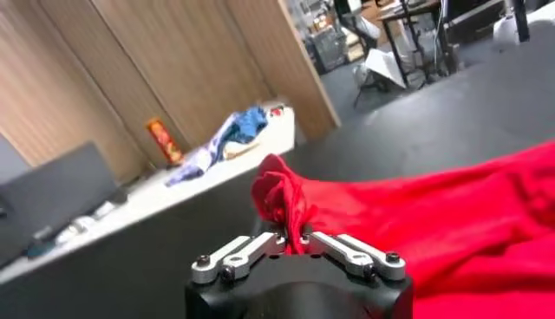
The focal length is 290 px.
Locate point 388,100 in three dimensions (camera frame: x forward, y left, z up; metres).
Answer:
(2.892, -1.121, 0.605)

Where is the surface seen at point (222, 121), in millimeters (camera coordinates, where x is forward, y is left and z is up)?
(1416, 276, 192)

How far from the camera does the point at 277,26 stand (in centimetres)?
95.4

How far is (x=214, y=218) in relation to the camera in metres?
0.526

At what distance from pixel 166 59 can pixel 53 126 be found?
0.630 m

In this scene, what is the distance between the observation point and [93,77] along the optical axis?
1561 mm

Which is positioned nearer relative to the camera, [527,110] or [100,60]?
[527,110]

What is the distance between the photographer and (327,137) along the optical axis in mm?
592

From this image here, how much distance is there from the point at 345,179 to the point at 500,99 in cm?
24.3

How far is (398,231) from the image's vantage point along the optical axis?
26.2cm

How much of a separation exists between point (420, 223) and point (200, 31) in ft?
4.191

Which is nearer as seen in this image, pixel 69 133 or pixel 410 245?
pixel 410 245

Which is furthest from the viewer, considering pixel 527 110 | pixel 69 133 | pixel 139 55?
pixel 69 133

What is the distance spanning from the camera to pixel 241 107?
1412 millimetres

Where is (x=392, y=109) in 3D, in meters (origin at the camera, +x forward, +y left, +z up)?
(0.549, -0.221, 0.098)

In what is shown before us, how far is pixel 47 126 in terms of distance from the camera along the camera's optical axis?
130.5 centimetres

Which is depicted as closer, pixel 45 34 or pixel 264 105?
pixel 264 105

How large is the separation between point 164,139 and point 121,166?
0.530 metres

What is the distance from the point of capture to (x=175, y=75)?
130.8 centimetres

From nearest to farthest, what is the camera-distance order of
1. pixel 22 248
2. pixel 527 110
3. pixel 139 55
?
pixel 527 110, pixel 22 248, pixel 139 55

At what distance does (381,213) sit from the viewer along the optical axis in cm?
28.2

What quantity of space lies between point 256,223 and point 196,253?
0.354ft

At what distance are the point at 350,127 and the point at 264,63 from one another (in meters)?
0.823
